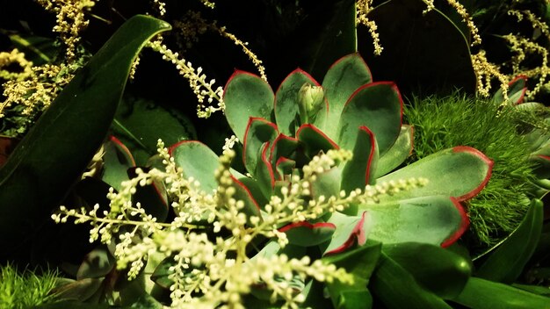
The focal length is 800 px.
<question>What's the biggest dimension of the echeveria rosette at (361, 135)? (Unit: metres) Digits only.</question>
<answer>0.142</answer>
<question>Give an estimate of the distance between the green fleshy leaf at (446, 174) and the long green leaf at (515, 248). (Unit: metres) Digits only.</question>
<answer>0.050</answer>
<question>What's the distance to the long green leaf at (515, 248) from the camera position? (Unit: metres) Digits only.</question>
<answer>0.394</answer>
